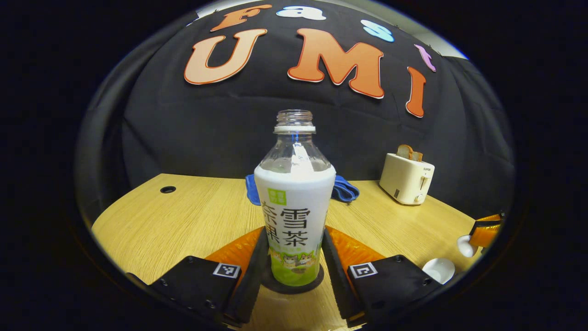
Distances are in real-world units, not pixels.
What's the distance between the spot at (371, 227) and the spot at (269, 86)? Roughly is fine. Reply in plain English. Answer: Approximately 494 mm.
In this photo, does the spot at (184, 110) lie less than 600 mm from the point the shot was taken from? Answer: yes
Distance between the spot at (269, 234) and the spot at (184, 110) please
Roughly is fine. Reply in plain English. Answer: approx 518 mm
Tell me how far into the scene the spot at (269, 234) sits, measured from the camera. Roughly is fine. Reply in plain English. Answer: It's 102 mm away.
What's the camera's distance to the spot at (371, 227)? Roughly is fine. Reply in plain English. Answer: The camera is 249 mm from the spot at (371, 227).
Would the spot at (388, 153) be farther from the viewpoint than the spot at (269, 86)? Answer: yes
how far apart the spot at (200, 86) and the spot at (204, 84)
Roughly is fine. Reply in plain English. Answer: I'd say 14 mm.
